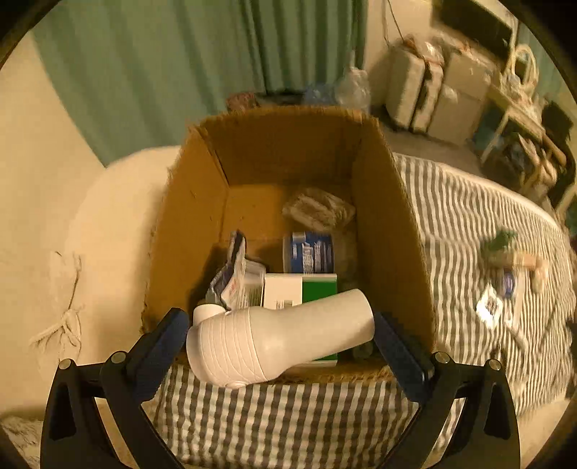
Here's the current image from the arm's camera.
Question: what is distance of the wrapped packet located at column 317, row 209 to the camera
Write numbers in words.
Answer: thirteen inches

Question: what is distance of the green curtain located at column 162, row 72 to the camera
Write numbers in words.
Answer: twenty-three inches

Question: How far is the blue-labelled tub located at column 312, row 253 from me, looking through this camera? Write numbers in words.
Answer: ten inches

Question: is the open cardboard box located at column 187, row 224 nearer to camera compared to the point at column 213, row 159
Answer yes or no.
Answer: yes

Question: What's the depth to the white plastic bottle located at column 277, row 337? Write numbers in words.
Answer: four inches

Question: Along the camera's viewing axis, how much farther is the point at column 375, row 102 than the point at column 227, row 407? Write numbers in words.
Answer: fifty-one inches

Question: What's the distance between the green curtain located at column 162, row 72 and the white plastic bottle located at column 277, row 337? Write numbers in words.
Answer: thirty-nine inches

